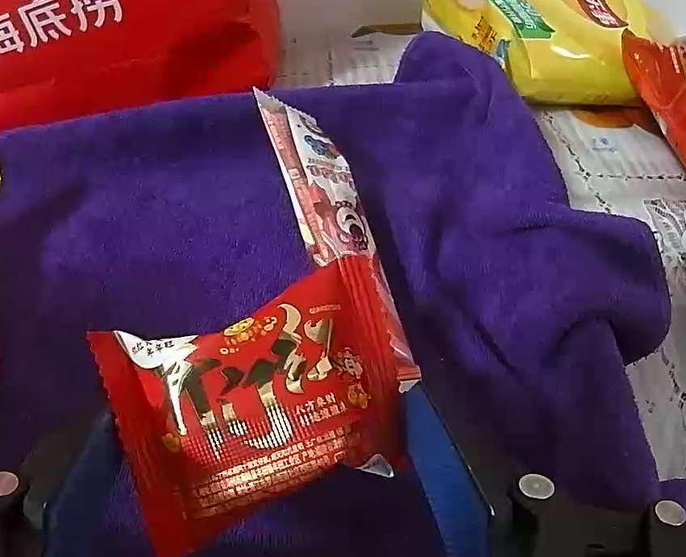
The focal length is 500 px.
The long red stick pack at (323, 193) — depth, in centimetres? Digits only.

17.5

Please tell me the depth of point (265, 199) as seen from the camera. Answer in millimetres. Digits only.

213

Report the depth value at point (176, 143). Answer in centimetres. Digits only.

22.4

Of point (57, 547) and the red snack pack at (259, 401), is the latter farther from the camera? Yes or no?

Yes.

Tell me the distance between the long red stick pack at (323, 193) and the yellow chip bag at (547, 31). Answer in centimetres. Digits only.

16.4

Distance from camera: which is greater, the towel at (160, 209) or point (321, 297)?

towel at (160, 209)

